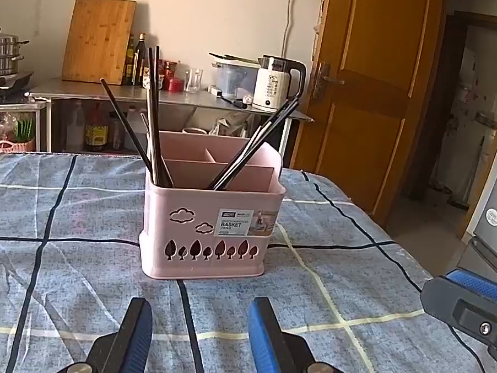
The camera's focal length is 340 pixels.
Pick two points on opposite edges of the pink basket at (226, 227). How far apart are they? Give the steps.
Real size ≈ 17.2 cm
Edge pixels: (205, 277), (221, 136)
Size in pixels = √((221 - 205)² + (277 - 136)²) = 142 px
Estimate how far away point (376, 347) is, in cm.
31.1
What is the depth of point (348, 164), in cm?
168.6
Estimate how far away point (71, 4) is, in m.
1.36
